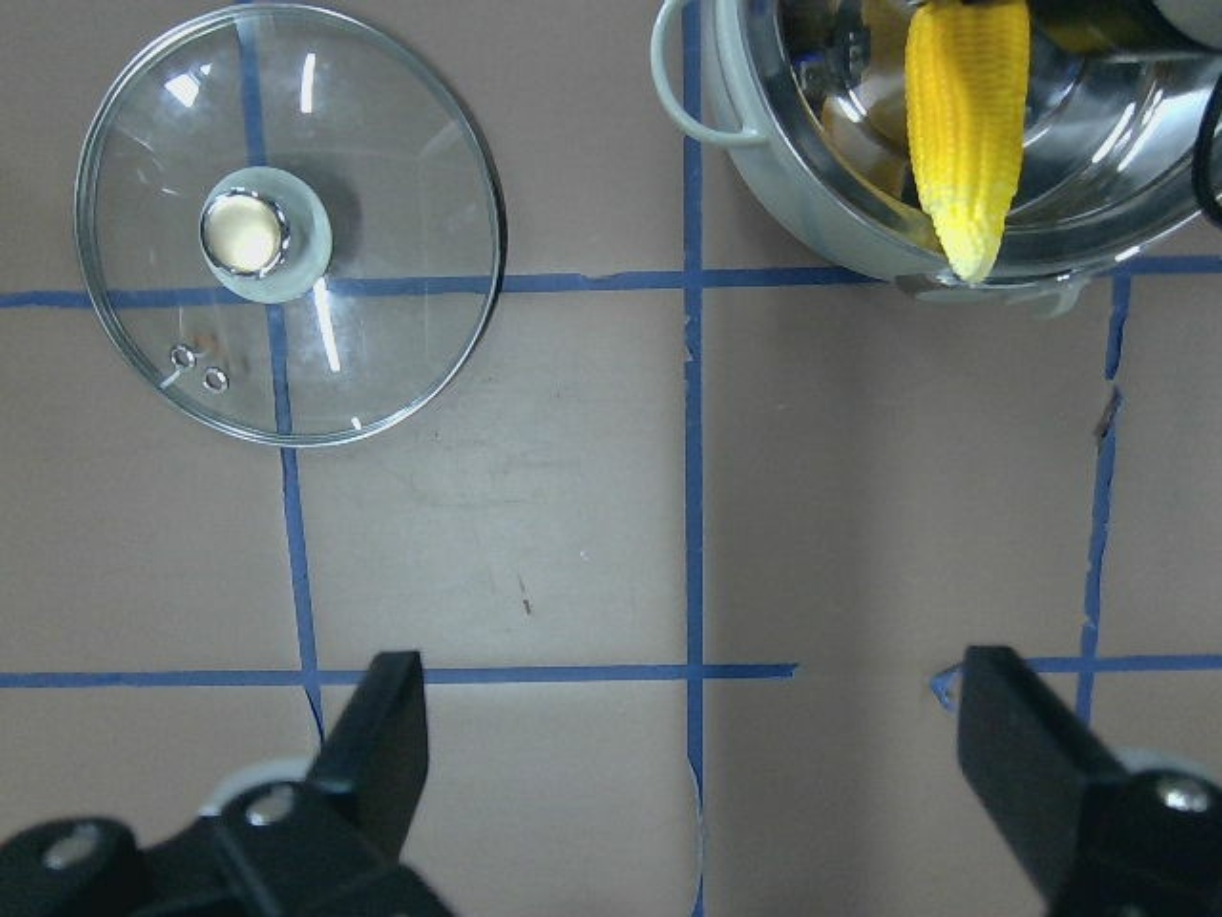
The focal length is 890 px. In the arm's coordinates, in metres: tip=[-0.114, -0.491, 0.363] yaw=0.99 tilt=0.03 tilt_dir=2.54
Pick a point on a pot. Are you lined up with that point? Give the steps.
Pot: at (860, 218)
Spot straight below the gripper: (660, 409)
Offset right in the image ≈ 0.080 m
Offset up in the image ≈ 0.095 m
Image right, in the arm's axes = (cos(yaw), sin(yaw)) = (cos(0.99), sin(0.99)) = (0.549, 0.836)
Image up, in the arm's axes = (-sin(yaw), cos(yaw)) = (-0.836, 0.549)
Move = offset right × image right + offset up × image up = 0.080 × (0.549, 0.836) + 0.095 × (-0.836, 0.549) = (-0.035, 0.119) m
Target = tip + move = (-0.114, -0.491) + (-0.035, 0.119) = (-0.149, -0.372) m
Distance to move = √((-0.035)² + 0.119²) = 0.124 m
Lined up (within 0.02 m)? 0.124 ≥ 0.02, so no
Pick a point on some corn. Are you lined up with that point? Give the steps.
Corn: at (969, 48)
Spot straight below the gripper: (660, 409)
Offset right in the image ≈ 0.113 m
Offset up in the image ≈ 0.153 m
Image right, in the arm's axes = (cos(yaw), sin(yaw)) = (cos(0.99), sin(0.99)) = (0.549, 0.836)
Image up, in the arm's axes = (-sin(yaw), cos(yaw)) = (-0.836, 0.549)
Move = offset right × image right + offset up × image up = 0.113 × (0.549, 0.836) + 0.153 × (-0.836, 0.549) = (-0.066, 0.178) m
Target = tip + move = (-0.114, -0.491) + (-0.066, 0.178) = (-0.180, -0.313) m
Distance to move = √((-0.066)² + 0.178²) = 0.190 m
Lined up (within 0.02 m)? 0.190 ≥ 0.02, so no
